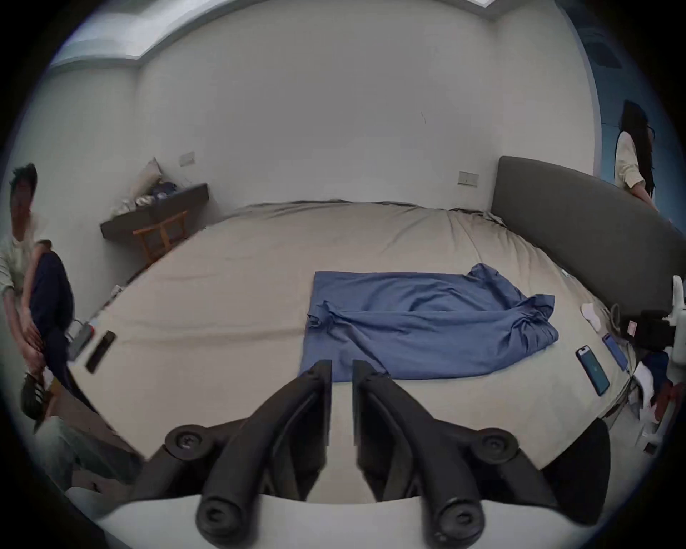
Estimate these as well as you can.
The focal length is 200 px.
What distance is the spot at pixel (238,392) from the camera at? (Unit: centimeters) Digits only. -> 27.1
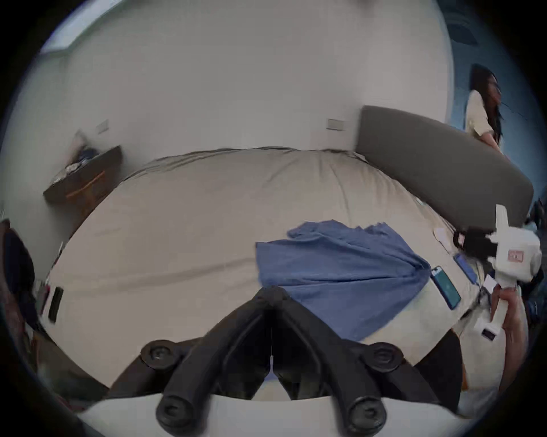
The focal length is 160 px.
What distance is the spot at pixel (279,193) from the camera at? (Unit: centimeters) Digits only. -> 64.5
